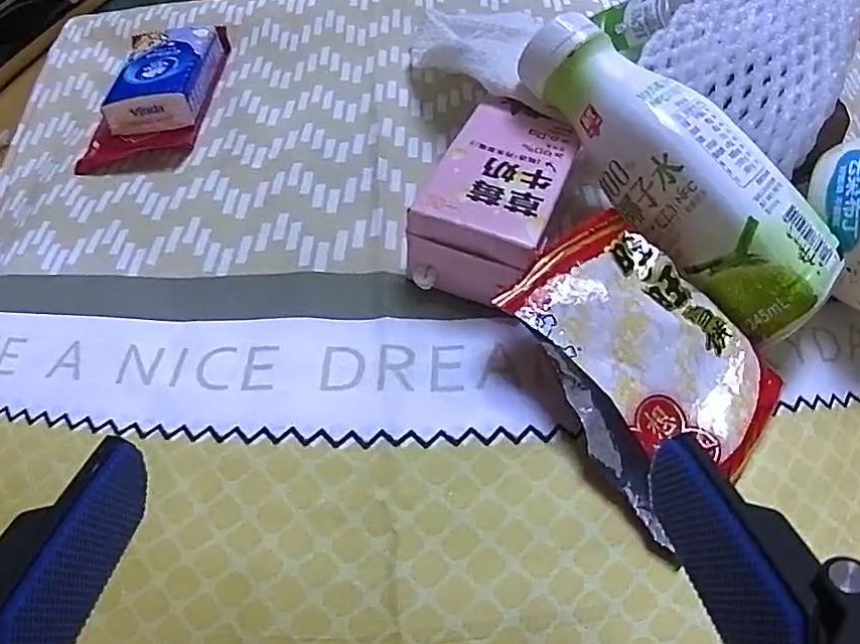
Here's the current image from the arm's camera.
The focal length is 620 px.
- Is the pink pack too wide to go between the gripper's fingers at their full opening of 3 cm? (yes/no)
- Yes
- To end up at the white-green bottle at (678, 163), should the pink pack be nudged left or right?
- Right
